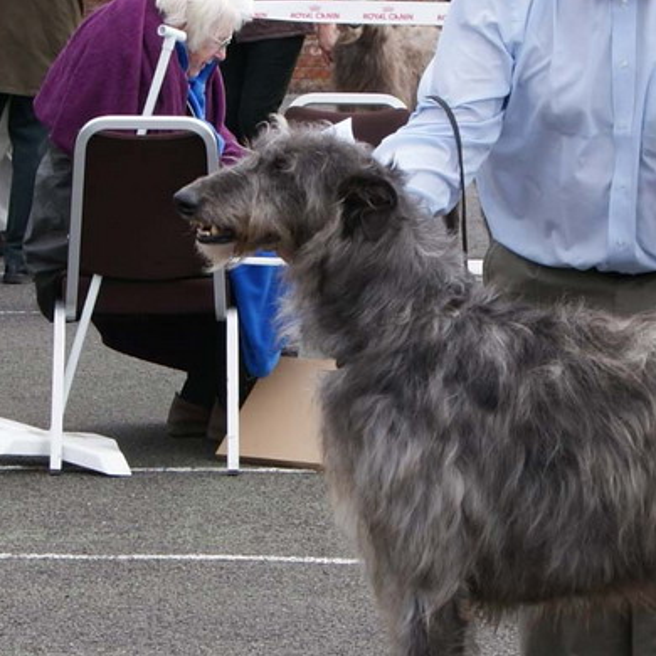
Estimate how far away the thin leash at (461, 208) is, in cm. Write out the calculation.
Edges: (444, 99), (466, 268)
Physical size ≈ 35.4 cm
Size in the image = √((466 - 444)² + (268 - 99)²) = 170 px
Focal length ≈ 2110 px
Depth = focal length × physical size / size in the image = 2110 × 35.4 / 170 = 439.4 cm
